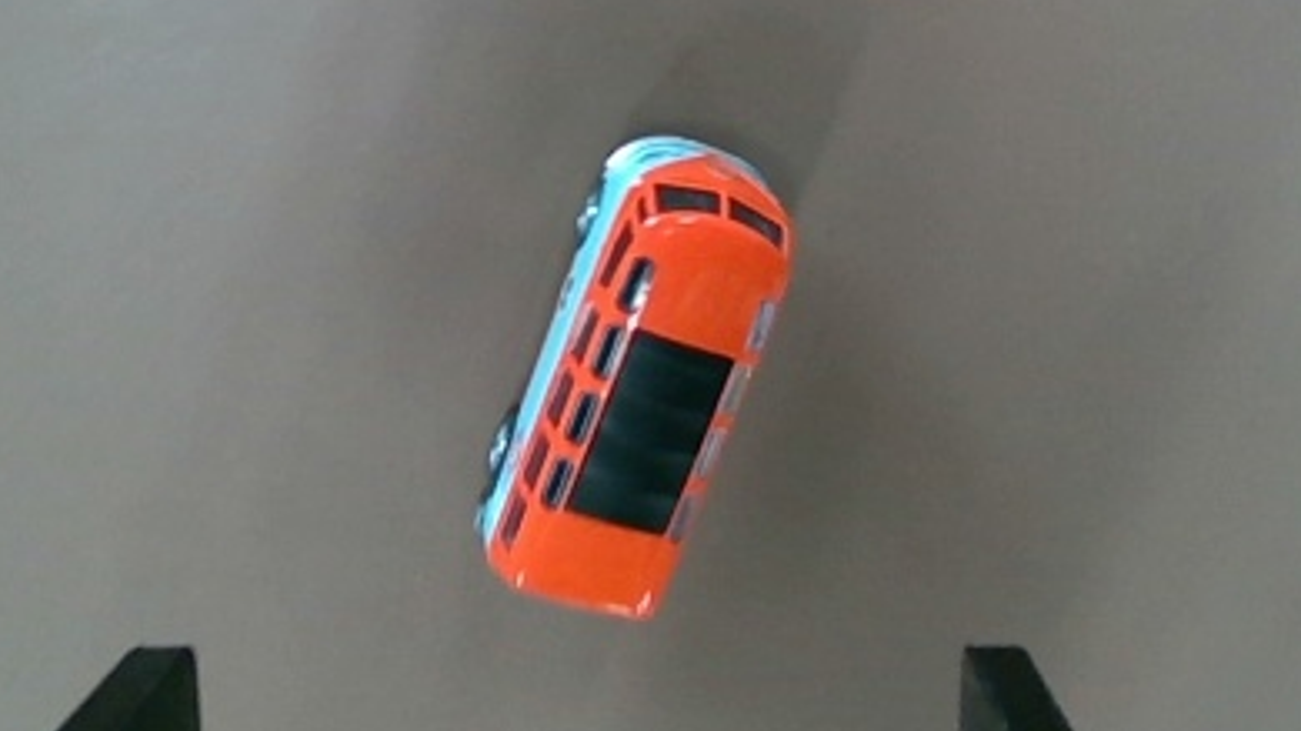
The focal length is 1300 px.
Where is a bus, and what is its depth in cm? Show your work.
Pixel: (645, 425)
Edges: (548, 599), (723, 151)
Size in the image = √((723 − 548)² + (599 − 151)²) = 481 px
Physical size ≈ 12.5 cm
Distance = focal length × physical size ÷ size in the image = 1300 × 12.5 ÷ 481 = 33.8 cm
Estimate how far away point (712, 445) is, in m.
0.333
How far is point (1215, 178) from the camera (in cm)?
40.1
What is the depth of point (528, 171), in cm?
35.8
